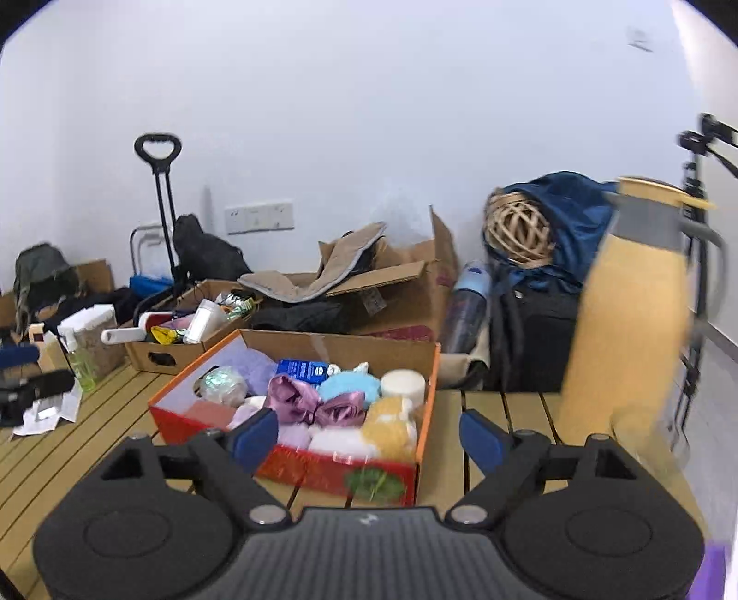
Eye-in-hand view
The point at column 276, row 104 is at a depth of eighty-six centimetres.
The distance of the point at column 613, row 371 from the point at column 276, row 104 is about one hundred nine centimetres.
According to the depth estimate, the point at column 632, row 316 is twenty-six centimetres from the camera.
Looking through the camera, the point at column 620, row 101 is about sixty-four centimetres away.
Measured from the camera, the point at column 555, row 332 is sixty-one centimetres away.
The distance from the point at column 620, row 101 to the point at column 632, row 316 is ninety-three centimetres.
